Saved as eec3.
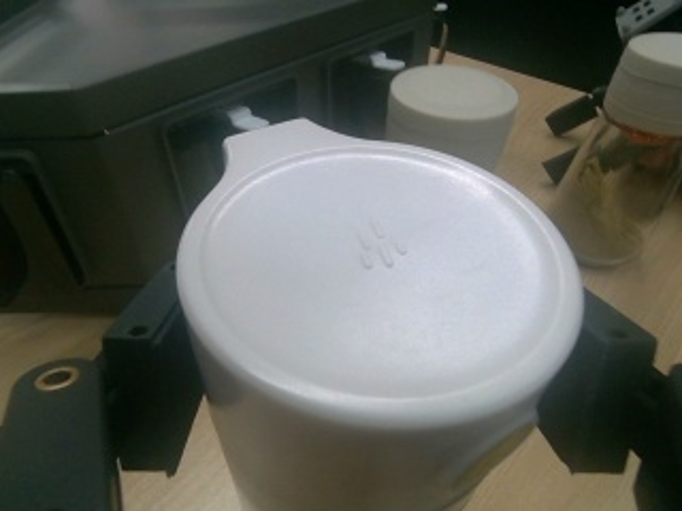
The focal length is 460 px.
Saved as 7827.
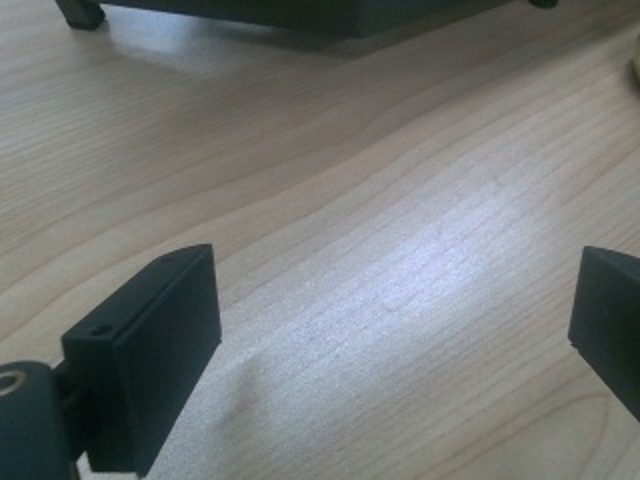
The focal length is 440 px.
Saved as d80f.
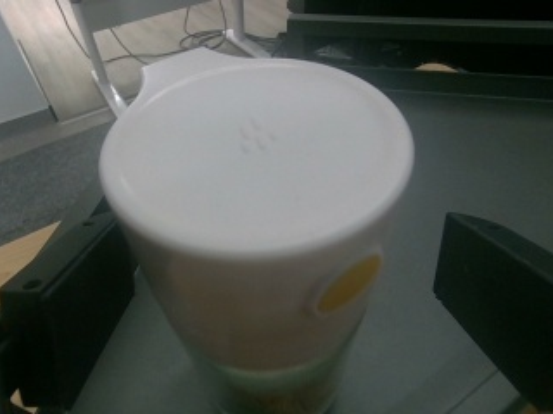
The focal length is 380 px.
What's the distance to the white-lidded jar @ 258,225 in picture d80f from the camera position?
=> 6.8 centimetres
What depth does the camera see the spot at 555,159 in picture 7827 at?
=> 18.9 centimetres
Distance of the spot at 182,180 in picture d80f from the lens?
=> 7.5 centimetres
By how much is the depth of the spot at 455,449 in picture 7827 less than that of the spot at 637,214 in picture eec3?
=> 16.2 centimetres
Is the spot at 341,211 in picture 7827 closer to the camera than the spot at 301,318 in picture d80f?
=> nope
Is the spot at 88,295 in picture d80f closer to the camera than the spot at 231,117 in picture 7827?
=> yep
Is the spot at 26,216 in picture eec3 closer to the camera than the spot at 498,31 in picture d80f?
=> yep
